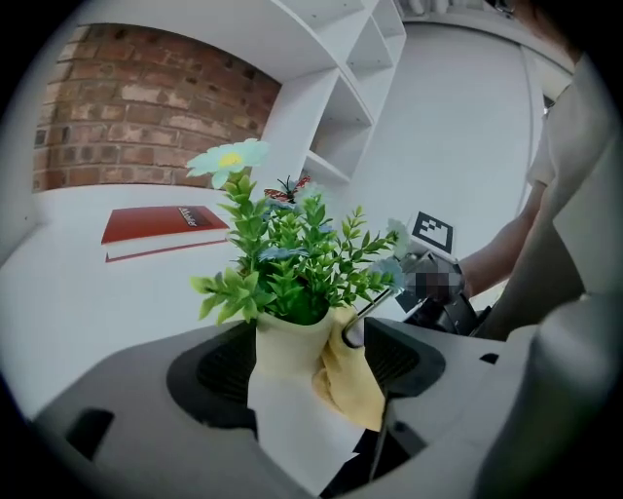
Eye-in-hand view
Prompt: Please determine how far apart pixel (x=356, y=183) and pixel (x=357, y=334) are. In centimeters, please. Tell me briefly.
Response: Around 53.1 centimetres.

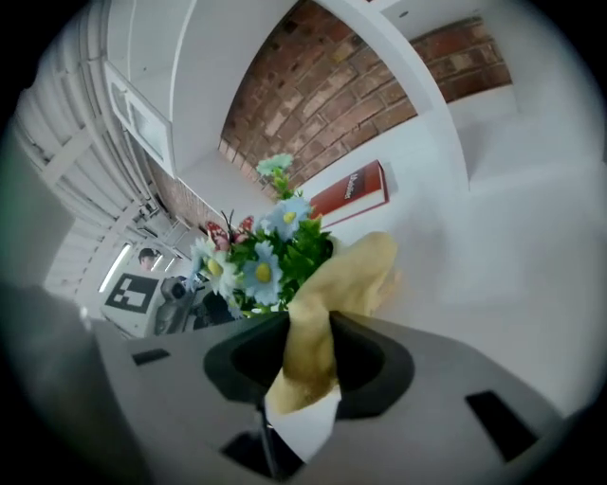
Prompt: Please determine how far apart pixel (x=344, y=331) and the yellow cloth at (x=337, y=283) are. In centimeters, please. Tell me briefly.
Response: Around 3.7 centimetres.

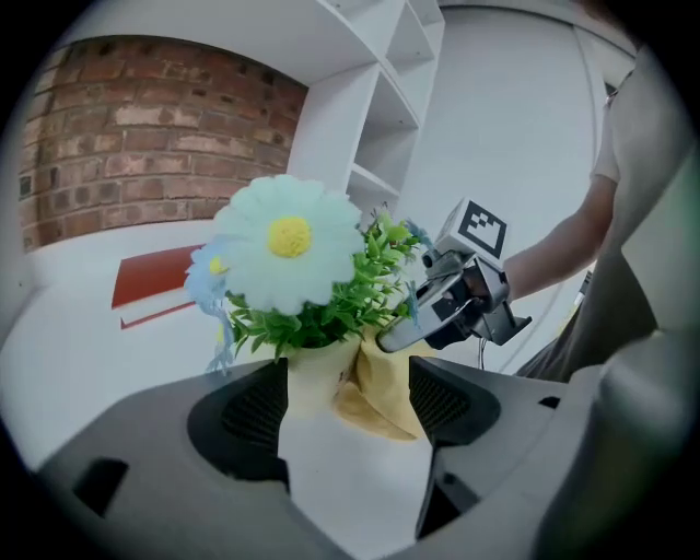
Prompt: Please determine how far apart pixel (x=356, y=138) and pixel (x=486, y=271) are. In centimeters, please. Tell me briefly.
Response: Around 32.7 centimetres.

